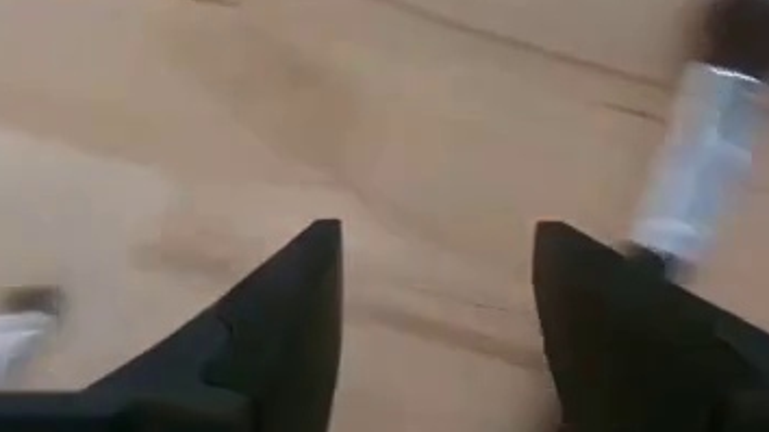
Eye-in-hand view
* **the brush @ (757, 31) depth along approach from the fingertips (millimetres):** 78
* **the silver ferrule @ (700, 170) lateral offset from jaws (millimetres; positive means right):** 66
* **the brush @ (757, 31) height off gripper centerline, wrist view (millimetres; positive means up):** 15
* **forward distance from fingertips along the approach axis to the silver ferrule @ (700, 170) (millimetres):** 55
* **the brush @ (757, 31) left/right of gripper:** right
